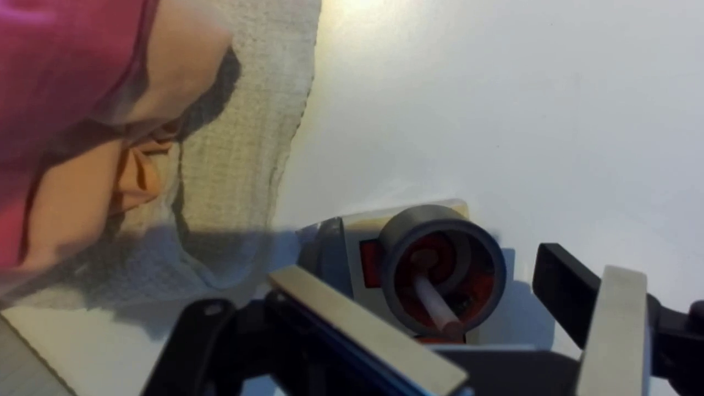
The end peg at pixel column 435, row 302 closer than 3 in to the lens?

No

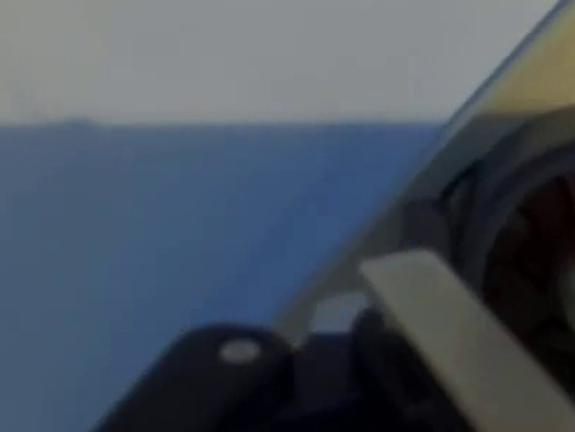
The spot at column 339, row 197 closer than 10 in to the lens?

Yes

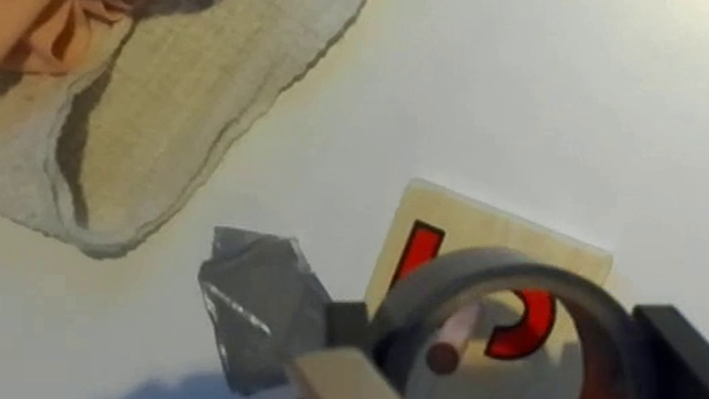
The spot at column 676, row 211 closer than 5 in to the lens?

No

